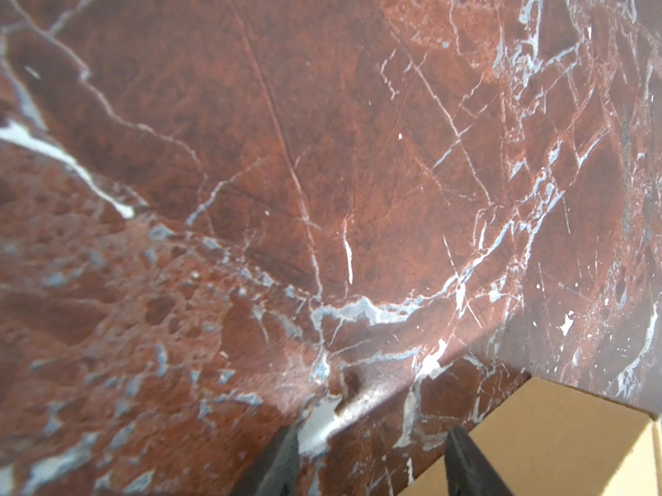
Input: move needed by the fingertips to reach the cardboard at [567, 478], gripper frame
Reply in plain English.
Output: Travel 67 mm right, 18 mm down and 2 mm forward.
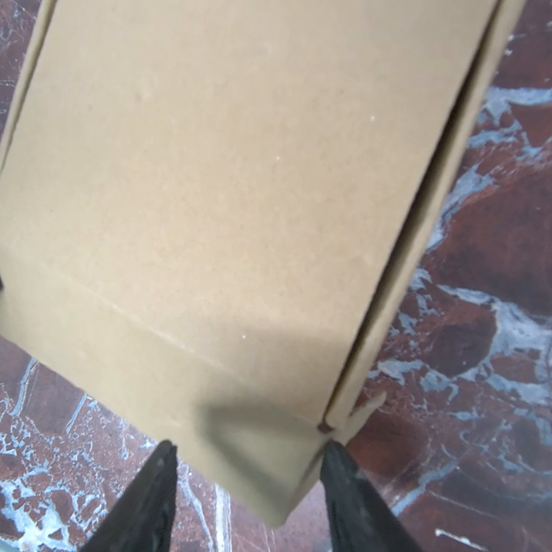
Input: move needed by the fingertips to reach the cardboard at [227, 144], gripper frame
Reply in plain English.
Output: Travel 4 mm left, 79 mm up and 42 mm forward.
